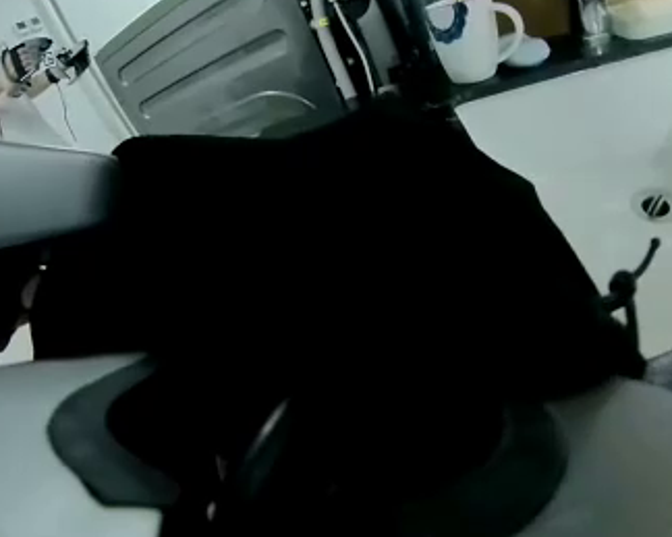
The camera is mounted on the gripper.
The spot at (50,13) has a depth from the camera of 1.082 metres.
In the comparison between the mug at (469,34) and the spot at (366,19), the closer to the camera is the mug at (469,34).
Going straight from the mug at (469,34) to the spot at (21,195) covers 0.369 metres.
